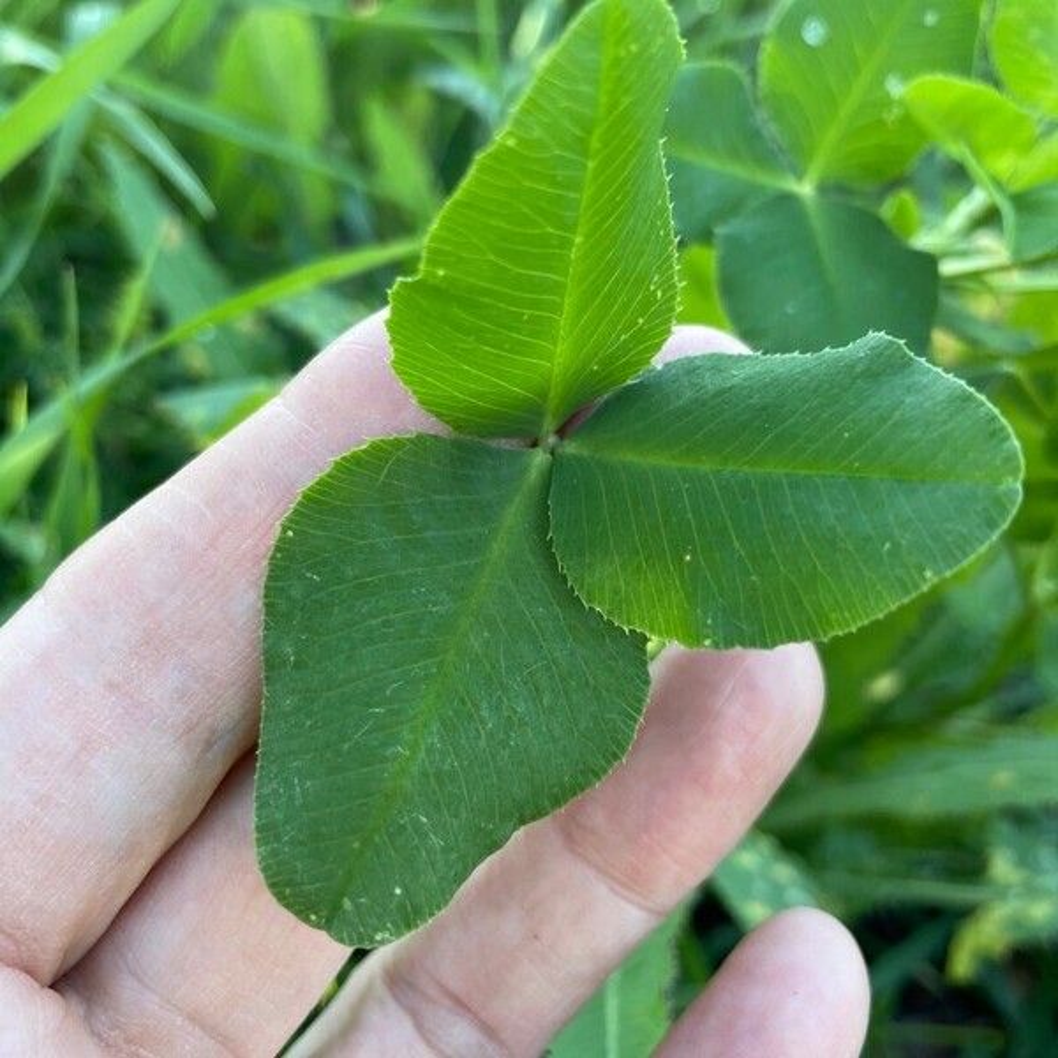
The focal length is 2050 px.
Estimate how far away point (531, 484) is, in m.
0.207
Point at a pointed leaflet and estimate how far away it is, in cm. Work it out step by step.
Position in the image: (425, 683)
Opposite edges: (365, 944), (478, 443)
Size in pixels = sqrt((478 - 365)^2 + (944 - 443)^2) = 514 px
Actual size ≈ 5.0 cm
Depth = focal length * actual size / size in pixels = 2050 * 5.0 / 514 = 19.9 cm
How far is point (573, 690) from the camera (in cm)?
20.1
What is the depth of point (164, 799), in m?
0.232
